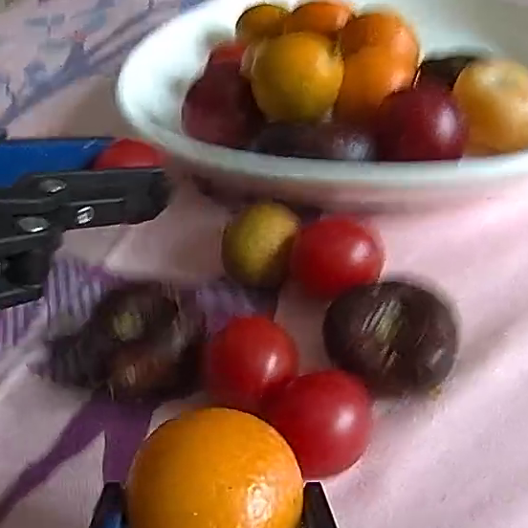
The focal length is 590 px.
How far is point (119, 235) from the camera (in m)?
0.249
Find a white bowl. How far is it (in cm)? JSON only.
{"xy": [452, 16], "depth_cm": 30.7}
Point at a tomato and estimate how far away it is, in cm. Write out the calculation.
Location: (319, 414)
Edge pixels: (298, 377), (354, 463)
Size in the image = √((354 - 298)² + (463 - 377)²) = 103 px
True size ≈ 2.7 cm
Depth = focal length · true size / size in the image = 590 · 2.7 / 103 = 15.5 cm
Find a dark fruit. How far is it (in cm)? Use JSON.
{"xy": [384, 332], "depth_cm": 16.5}
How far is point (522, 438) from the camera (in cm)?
15.3
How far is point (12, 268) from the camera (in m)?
0.129
